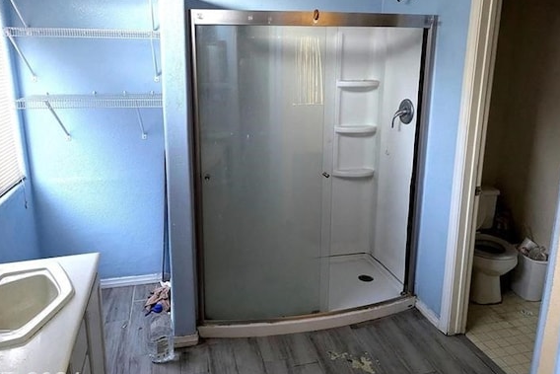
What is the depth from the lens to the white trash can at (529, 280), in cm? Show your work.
Opposite edges: (537, 260), (525, 300)
Physical span parallel to the image plane ≈ 30.4 cm
Apparent span = sqrt((537 - 525)^2 + (300 - 260)^2) = 42 px
Focal length ≈ 420 px
Distance = focal length * physical span / apparent span = 420 * 30.4 / 42 = 304.0 cm
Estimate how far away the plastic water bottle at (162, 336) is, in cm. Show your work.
Opposite edges: (157, 302), (165, 362)
Physical span parallel to the image plane ≈ 34.9 cm
Apparent span = sqrt((165 - 157)^2 + (362 - 302)^2) = 61 px
Distance = focal length * physical span / apparent span = 420 * 34.9 / 61 = 240.3 cm
